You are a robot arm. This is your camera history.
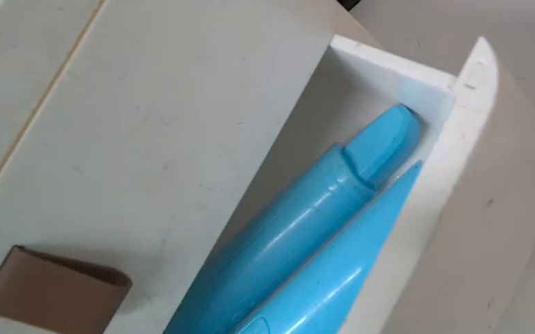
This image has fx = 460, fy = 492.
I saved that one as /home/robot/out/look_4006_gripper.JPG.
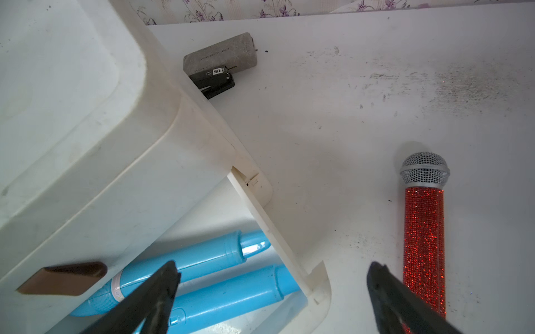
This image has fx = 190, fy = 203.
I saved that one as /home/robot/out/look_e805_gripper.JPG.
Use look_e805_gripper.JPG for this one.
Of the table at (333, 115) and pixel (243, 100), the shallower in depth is the table at (333, 115).
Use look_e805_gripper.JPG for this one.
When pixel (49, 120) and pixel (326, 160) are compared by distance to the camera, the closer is pixel (49, 120).
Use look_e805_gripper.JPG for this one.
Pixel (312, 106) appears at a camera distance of 34.9 cm.
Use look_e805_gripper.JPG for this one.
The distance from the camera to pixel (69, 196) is 9.4 cm.
